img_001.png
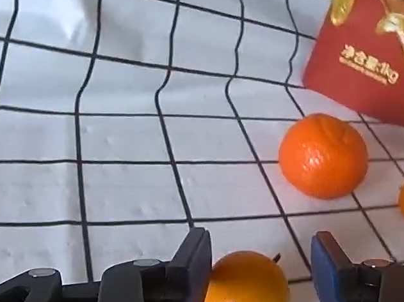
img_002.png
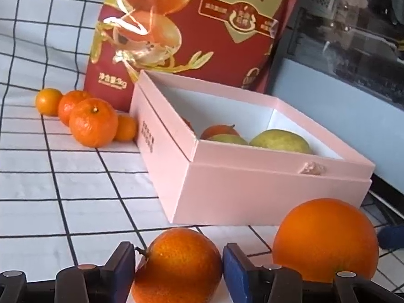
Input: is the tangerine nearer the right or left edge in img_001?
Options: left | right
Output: right
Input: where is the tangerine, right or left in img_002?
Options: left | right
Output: left
